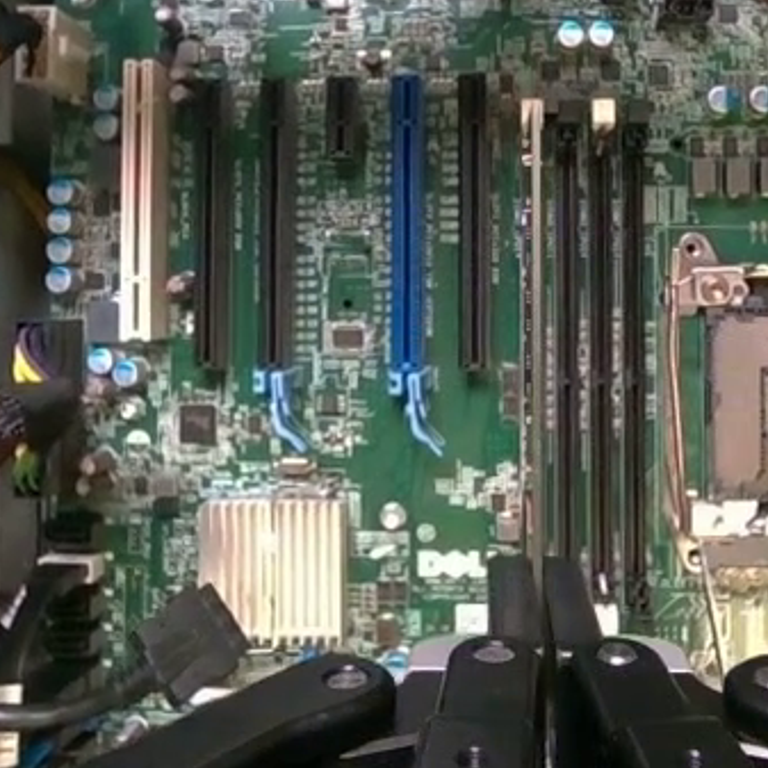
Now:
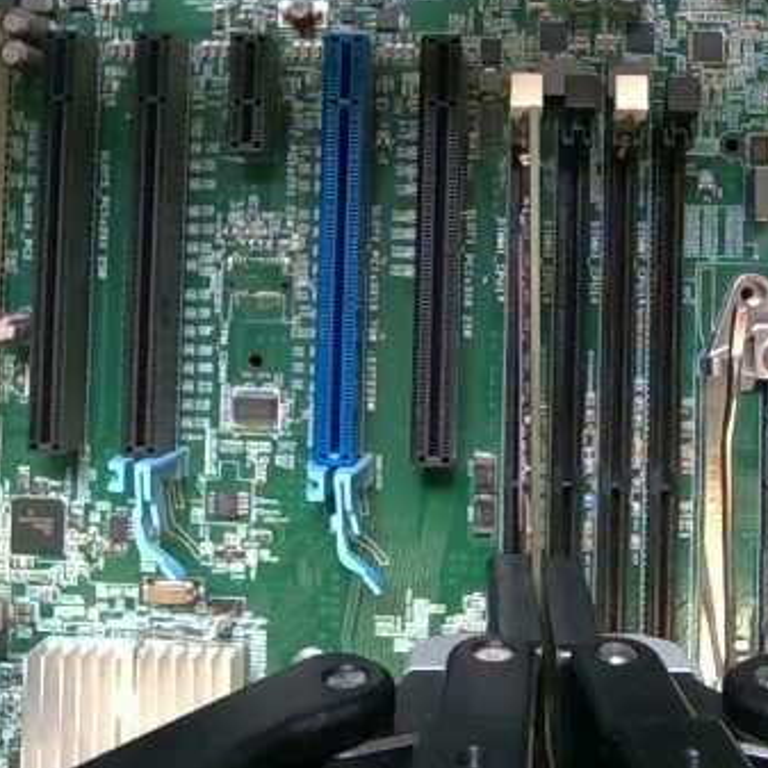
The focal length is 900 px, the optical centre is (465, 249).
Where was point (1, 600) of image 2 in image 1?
[174, 475]
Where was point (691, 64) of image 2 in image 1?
[647, 88]
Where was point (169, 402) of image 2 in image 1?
[289, 334]
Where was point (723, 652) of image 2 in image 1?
[677, 500]
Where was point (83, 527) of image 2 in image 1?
[229, 423]
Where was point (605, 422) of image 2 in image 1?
[593, 339]
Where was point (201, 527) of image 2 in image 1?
[312, 421]
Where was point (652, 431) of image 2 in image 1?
[626, 345]
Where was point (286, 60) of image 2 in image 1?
[362, 93]
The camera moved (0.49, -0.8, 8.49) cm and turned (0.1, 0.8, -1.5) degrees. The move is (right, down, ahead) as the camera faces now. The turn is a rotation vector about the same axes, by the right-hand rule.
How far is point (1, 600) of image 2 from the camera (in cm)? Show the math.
In image 1: (174, 475)
Lens distortion: small
Corrected for the turn = (174, 475) rotated by (-0.1, -0.8, 1.5) degrees = (154, 470)
Parallax in x = 154 - 1 = 153 px
Pixels from centre = 154 - 465 = -311 px
Depth = (focal length * move right - pixels from centre * move ahead) / parallax = (900 * 0.49 - (-311) * 8.49) / 153 = (441 - (-2640.39)) / 153 = 3081.39 / 153 = 20.1 cm
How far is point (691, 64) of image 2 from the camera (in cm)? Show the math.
In image 1: (647, 88)
Lens distortion: small
Corrected for the turn = (647, 88) rotated by (-0.1, -0.8, 1.5) degrees = (638, 95)
Parallax in x = 638 - 691 = -53 px
Pixels from centre = 638 - 465 = 173 px
Depth = (focal length * move right - pixels from centre * move ahead) / parallax = (900 * 0.49 - 173 * 8.49) / (-53) = (441 - 1468.77) / (-53) = -1027.77 / (-53) = 19.4 cm
